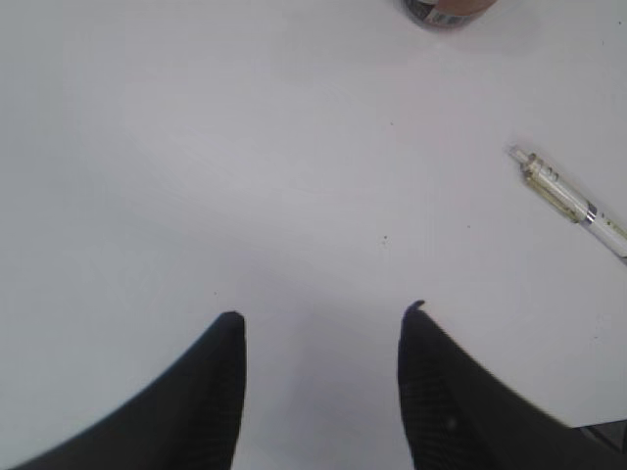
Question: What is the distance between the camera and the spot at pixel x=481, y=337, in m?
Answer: 0.286

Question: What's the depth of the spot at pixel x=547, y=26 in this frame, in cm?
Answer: 28.9

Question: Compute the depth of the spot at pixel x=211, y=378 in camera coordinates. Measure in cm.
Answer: 8.7

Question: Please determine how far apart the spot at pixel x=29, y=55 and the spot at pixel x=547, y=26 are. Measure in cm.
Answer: 29.4

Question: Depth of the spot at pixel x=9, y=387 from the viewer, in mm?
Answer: 263

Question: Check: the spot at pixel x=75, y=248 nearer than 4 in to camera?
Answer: No.

